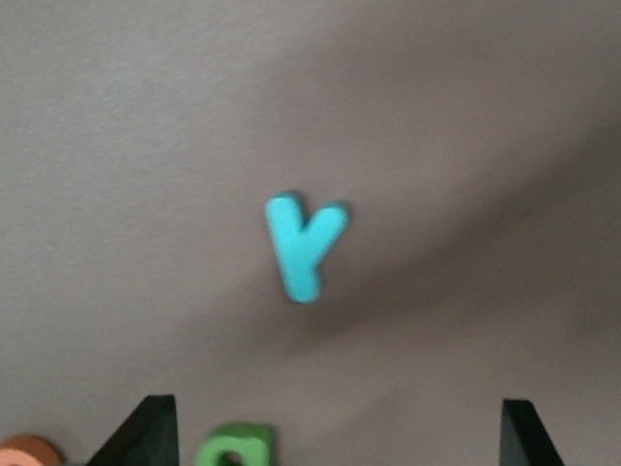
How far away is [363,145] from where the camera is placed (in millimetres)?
187

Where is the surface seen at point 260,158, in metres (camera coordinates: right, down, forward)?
(-0.015, -0.024, 0.192)

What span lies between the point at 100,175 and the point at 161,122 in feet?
0.088

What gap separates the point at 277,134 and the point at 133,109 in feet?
0.149

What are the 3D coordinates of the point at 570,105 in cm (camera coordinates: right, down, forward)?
(8.0, -3.9, 17.5)

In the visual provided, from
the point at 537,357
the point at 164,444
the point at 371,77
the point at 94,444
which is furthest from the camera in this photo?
the point at 94,444

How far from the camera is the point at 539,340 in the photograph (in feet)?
0.652

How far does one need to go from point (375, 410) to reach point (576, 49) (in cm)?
13.7

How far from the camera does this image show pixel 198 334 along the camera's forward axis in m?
0.212

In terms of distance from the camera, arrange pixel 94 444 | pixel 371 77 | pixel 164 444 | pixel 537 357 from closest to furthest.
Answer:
pixel 164 444 < pixel 371 77 < pixel 537 357 < pixel 94 444

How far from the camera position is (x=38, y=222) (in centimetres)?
20.7

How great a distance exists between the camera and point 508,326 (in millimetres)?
198

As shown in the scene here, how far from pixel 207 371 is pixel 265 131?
0.086m

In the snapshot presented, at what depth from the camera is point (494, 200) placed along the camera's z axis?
186mm

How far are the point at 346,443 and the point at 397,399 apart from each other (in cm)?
2.5

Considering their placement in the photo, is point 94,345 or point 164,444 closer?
point 164,444

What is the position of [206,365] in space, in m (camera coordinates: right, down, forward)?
(-0.035, 0.045, 0.216)

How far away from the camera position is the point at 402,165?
0.187 metres

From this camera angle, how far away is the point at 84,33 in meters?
0.187

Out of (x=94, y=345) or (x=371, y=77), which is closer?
(x=371, y=77)

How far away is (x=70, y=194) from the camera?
0.665 ft

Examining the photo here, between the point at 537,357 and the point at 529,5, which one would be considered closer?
the point at 529,5

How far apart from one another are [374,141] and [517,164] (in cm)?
4.6
